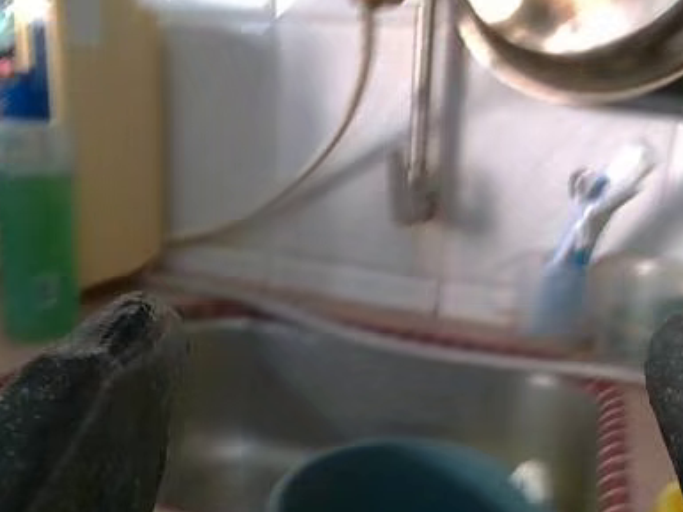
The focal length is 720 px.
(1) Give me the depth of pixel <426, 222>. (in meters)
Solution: approximately 0.689 metres
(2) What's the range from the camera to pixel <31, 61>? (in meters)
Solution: approximately 0.600 metres
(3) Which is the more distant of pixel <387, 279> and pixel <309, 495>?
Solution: pixel <387, 279>
